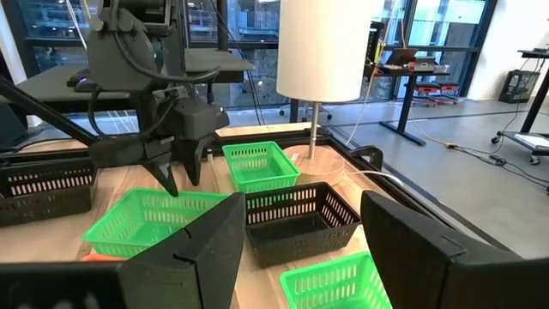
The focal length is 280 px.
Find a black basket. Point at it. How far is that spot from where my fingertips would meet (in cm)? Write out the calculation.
Where the fingertips would meet: pixel (307, 202), depth ≈ 10.9 cm
Black basket: pixel (302, 220), depth ≈ 45.3 cm
Ahead = object depth − fingertip depth = 45.3 − 10.9 = 34.4 cm
Right of the fingertips ≈ 2.5 cm
Down from the fingertips ≈ 8.8 cm
Total distance = √(ahead² + right² + down²) = √(34.4² + 2.5² + 8.8²) = 35.6 cm
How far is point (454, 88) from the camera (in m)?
4.446
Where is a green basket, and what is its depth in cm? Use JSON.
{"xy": [338, 283], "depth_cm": 31.1}
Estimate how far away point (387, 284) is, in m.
0.086
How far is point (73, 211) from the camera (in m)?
0.428
